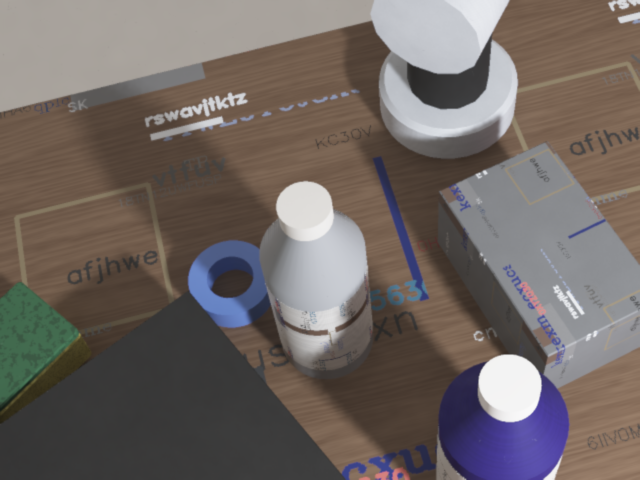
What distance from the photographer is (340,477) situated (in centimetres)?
64.1

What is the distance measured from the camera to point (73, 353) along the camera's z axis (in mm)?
726

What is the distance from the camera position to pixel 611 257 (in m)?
0.677

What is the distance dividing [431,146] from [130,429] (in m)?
0.293

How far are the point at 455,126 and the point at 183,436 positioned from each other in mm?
288

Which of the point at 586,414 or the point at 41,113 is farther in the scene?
the point at 41,113

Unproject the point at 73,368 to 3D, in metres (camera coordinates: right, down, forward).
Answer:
(-0.165, 0.086, 0.737)

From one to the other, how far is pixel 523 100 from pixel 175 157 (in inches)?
10.36

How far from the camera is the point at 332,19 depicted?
6.729 ft

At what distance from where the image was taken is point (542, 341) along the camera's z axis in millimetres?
654

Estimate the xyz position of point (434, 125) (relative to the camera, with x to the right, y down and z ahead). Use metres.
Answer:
(0.081, -0.081, 0.777)

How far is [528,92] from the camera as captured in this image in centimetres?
82.7

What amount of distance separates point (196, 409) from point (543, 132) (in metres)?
0.330

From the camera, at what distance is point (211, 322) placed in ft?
2.288

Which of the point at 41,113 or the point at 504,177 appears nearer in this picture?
the point at 504,177

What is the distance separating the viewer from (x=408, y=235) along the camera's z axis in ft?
2.541

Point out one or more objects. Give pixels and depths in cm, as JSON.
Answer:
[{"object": "bottle", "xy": [317, 283], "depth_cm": 61.9}]
